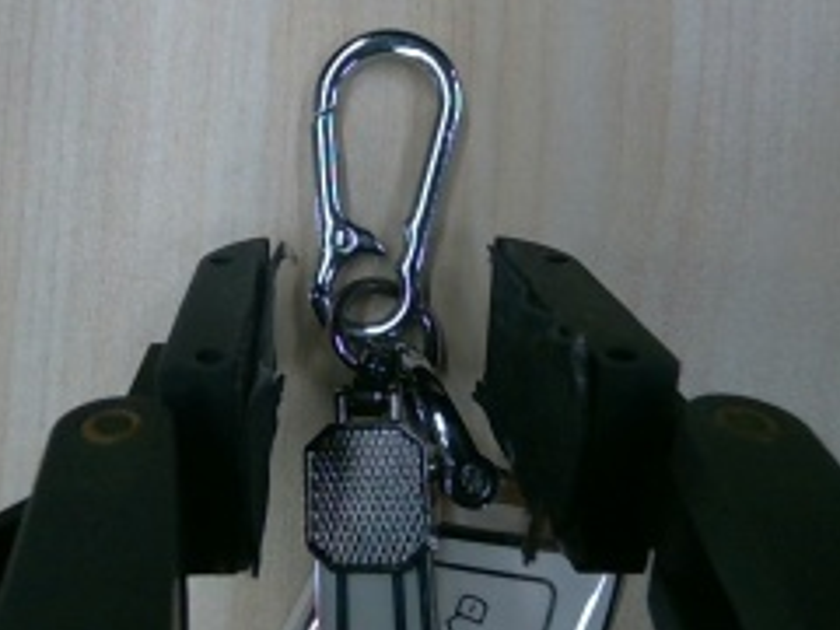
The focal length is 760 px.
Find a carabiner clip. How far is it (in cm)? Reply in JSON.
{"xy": [351, 239], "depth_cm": 9.8}
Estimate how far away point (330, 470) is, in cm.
8.5
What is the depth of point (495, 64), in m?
0.114
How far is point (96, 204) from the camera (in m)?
0.115
